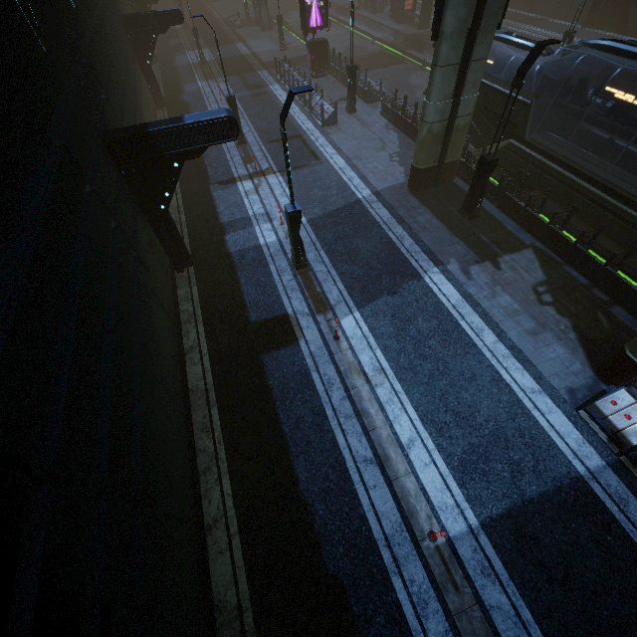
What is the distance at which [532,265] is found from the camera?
1160cm

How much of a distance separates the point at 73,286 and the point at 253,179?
13088 mm

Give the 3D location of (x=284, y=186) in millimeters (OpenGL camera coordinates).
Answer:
(-1697, 6518, -15742)

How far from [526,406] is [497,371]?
112 centimetres

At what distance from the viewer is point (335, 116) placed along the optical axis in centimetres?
1944

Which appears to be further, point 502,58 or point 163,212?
point 502,58

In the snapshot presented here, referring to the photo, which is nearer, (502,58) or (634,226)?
(634,226)

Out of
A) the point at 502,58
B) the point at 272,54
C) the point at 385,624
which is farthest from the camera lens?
the point at 272,54

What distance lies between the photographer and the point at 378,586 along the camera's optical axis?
6434 millimetres

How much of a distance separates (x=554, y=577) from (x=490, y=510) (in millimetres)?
1473

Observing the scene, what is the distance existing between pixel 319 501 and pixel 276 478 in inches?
46.3

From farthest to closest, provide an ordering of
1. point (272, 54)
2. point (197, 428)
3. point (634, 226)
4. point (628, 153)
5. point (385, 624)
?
point (272, 54)
point (628, 153)
point (634, 226)
point (197, 428)
point (385, 624)

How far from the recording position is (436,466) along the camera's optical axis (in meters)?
7.72

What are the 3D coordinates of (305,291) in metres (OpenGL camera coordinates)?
(-0.48, 0.98, -11.41)

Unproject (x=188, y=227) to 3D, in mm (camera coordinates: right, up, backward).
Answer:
(-5760, 4039, -14125)

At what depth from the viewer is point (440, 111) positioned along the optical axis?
39.9 feet

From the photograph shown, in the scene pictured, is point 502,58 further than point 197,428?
Yes

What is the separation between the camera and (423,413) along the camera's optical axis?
8.52 metres

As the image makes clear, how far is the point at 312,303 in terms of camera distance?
11047mm

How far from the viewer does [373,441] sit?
813 centimetres

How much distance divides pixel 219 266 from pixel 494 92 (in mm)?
13958

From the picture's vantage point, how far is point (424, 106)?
1221 cm

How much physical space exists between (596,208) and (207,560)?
16.0m
